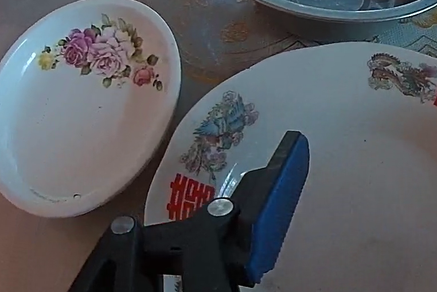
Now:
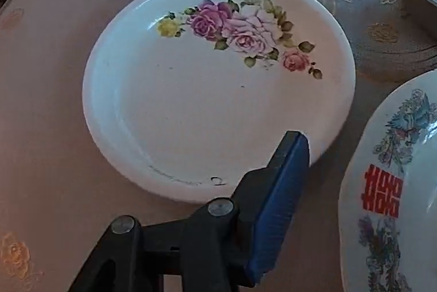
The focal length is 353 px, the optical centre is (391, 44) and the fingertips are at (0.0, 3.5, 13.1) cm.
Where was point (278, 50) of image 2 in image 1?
[130, 67]
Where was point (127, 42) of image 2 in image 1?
[13, 81]
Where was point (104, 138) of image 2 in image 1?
out of view
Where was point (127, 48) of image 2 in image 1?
[13, 86]
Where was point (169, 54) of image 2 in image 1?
[46, 85]
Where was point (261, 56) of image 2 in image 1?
[116, 75]
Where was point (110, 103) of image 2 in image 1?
[1, 139]
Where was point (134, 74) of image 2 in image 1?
[21, 109]
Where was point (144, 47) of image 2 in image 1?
[27, 82]
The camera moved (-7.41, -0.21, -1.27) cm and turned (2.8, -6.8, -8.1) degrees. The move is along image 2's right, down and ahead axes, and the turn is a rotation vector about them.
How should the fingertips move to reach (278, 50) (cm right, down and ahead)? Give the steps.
In image 1: (130, 67)
Lens distortion: too large to triangulate
Estimated depth ≈ 20.8 cm
Right of the camera ≈ -6.9 cm
Down from the camera ≈ 0.4 cm
From the fingertips = (right, down, depth) − fingertips = (-6.9, 0.4, 20.8) − (0.0, 3.5, 13.1) = (-6.9, -3.1, 7.7) cm
Between the fingers? no
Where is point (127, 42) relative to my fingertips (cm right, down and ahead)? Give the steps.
In image 1: (13, 81)
Lens distortion: too large to triangulate
Estimated depth ≈ 16.2 cm
Right of the camera ≈ -15.3 cm
Down from the camera ≈ -0.1 cm
From the fingertips = (right, down, depth) − fingertips = (-15.3, -0.1, 16.2) − (0.0, 3.5, 13.1) = (-15.3, -3.6, 3.1) cm
Between the fingers? no
